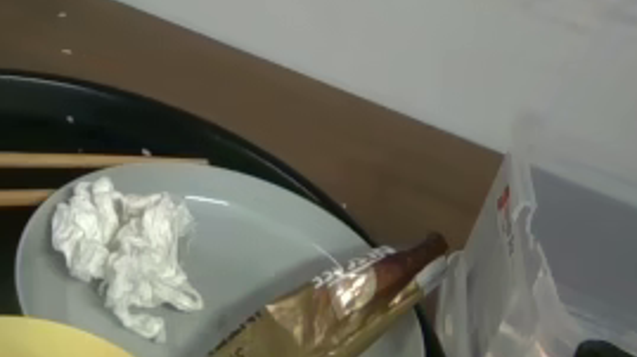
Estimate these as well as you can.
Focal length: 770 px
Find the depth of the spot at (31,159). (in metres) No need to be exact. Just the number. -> 0.41
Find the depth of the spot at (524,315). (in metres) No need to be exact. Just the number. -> 0.32
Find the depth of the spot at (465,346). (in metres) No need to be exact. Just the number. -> 0.37
